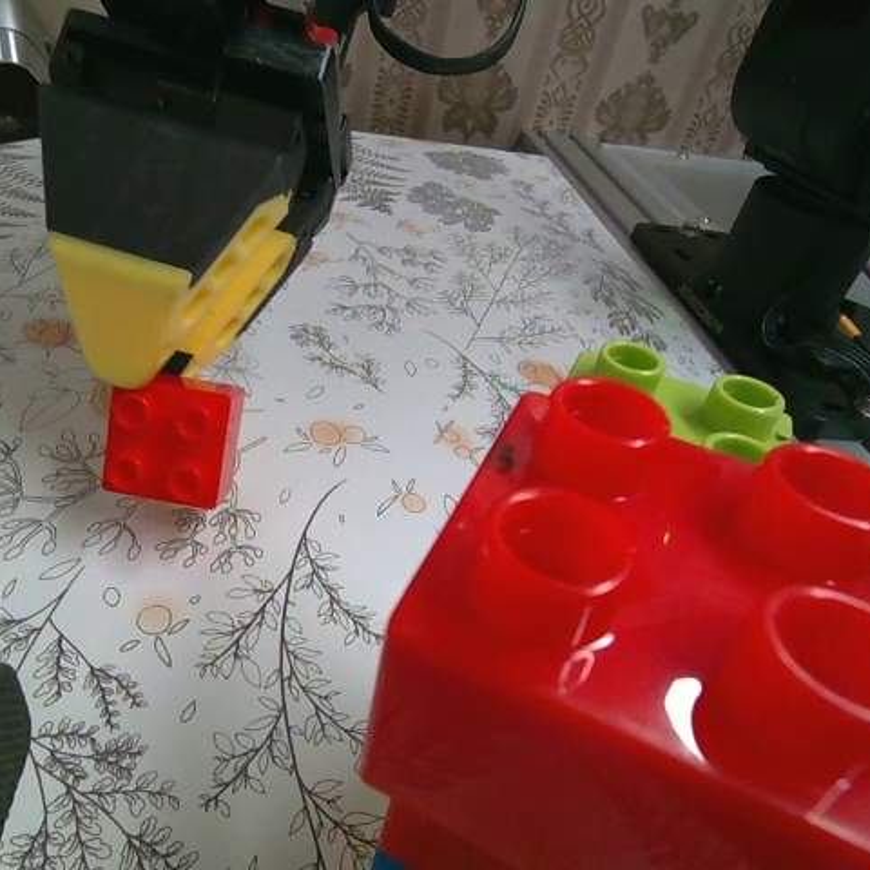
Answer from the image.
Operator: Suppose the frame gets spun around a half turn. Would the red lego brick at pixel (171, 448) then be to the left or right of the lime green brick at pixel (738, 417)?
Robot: Right.
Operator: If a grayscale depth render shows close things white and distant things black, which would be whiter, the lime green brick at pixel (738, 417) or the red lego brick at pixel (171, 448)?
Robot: The lime green brick.
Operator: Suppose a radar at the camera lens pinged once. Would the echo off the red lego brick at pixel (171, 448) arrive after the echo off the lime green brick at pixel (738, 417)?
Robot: Yes.
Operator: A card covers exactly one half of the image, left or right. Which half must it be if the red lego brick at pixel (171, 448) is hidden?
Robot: Left.
